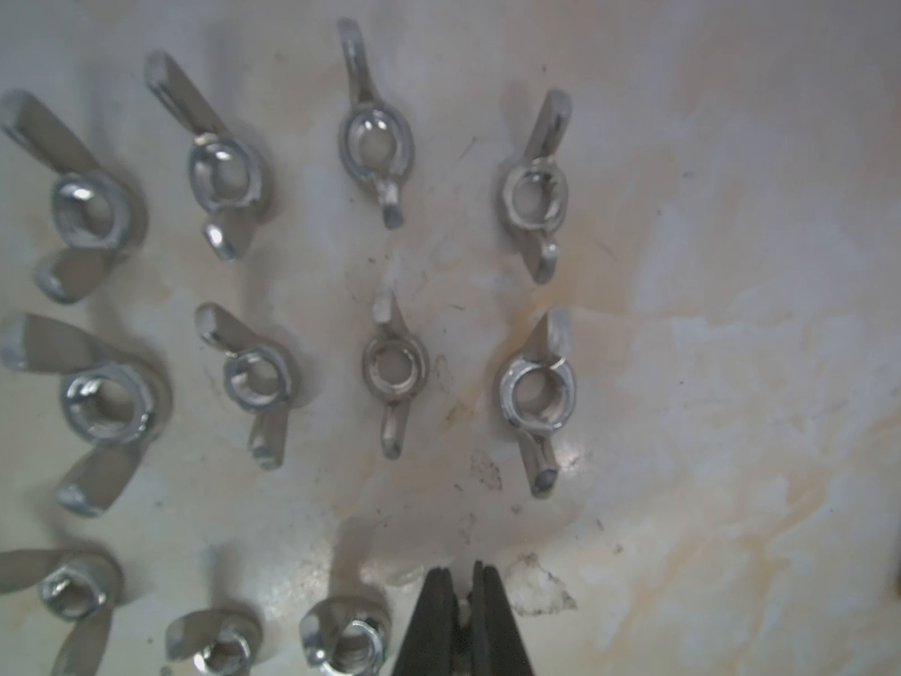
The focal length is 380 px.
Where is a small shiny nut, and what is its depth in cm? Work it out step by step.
Location: (253, 400)
Edges: (227, 392), (288, 364)
Size in pixels = sqrt((288 - 227)^2 + (392 - 364)^2) = 67 px
Real size: about 1.5 cm
Distance = focal length * real size / size in pixels = 380 * 1.5 / 67 = 8.5 cm
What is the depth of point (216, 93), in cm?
7.9
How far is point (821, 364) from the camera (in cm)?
9.9
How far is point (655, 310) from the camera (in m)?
0.094
